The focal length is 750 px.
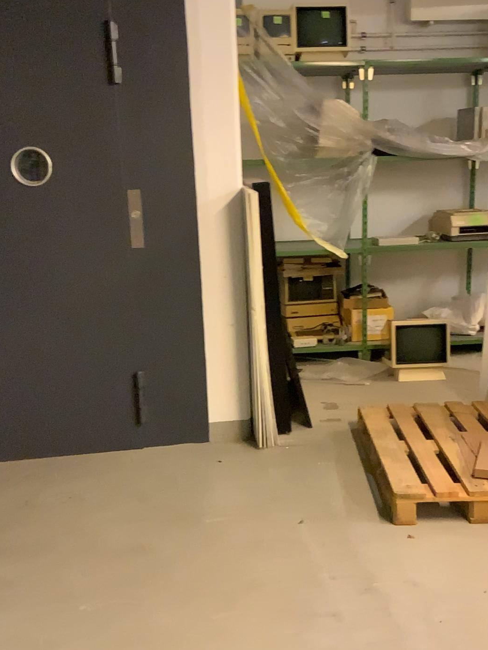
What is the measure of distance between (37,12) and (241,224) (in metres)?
1.42

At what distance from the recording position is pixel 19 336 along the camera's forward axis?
13.1 feet

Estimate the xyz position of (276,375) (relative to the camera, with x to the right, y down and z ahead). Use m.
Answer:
(0.19, 0.29, 4.27)

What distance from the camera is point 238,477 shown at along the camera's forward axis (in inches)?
148

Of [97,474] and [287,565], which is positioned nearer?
[287,565]

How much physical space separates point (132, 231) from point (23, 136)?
0.70 metres

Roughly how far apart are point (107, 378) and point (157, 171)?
114 centimetres

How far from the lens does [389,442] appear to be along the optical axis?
3.68 metres

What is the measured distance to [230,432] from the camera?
14.1 ft

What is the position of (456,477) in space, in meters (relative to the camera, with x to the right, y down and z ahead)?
(0.94, 0.68, 3.27)

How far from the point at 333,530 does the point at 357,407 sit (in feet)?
4.32

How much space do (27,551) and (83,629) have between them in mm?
655

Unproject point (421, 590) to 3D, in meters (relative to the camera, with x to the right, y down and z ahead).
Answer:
(0.64, 0.96, 2.67)

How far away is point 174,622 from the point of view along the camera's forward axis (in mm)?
2577

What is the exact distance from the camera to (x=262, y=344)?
4.12 meters

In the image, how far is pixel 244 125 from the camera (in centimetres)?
394

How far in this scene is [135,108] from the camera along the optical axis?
12.5ft

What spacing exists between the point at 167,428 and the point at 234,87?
6.14 feet

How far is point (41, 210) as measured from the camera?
387cm
